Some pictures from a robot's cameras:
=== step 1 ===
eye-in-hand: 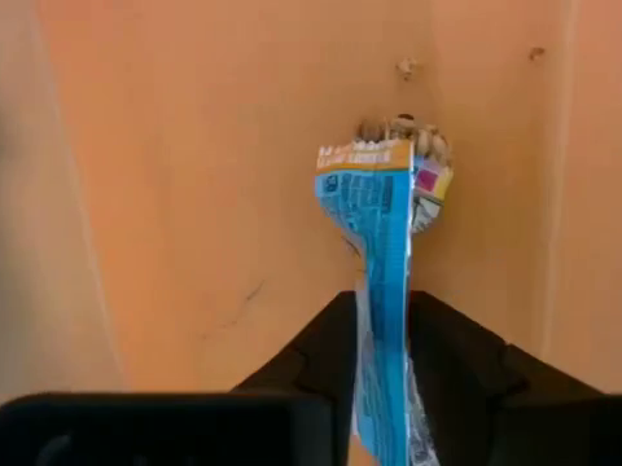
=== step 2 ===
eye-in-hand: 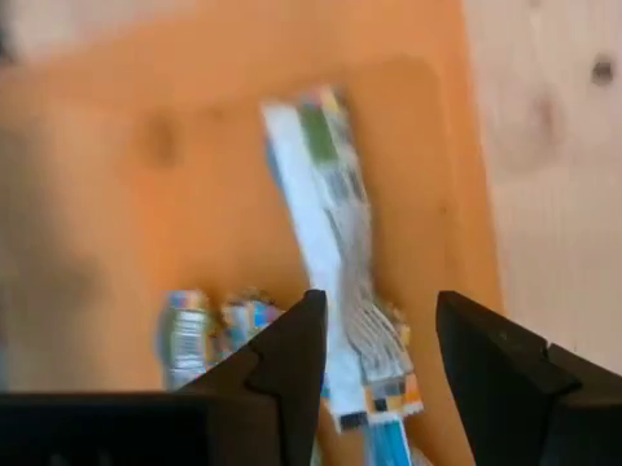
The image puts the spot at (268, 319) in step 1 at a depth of 15.9 cm.
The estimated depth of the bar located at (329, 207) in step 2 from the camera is 15.8 cm.
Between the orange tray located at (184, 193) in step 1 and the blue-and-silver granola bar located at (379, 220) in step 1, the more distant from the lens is the orange tray.
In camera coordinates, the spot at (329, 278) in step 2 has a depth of 15.4 cm.
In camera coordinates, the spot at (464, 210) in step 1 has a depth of 12.4 cm.
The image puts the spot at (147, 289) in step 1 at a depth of 17.4 cm.
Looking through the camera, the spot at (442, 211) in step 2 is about 17.5 cm away.
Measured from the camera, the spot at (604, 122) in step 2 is 15.1 cm away.
